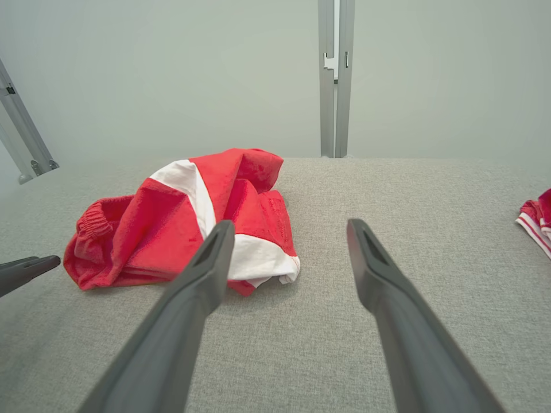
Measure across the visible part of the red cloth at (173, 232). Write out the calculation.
True size: about 21.4 cm
Endpoints: (66, 250), (287, 214)
Apparent size = sqrt((287 - 66)^2 + (250 - 214)^2) = 224 px
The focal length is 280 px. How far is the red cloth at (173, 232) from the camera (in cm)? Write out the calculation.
Depth = focal length * true size / apparent size = 280 * 21.4 / 224 = 26.8 cm
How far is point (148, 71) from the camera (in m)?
0.78
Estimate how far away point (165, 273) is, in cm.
26.2
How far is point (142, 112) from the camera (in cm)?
85.0
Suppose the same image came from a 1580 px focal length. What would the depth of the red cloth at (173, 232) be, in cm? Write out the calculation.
Depth = focal length * true size / apparent size = 1580 * 21.4 / 224 = 150.9 cm
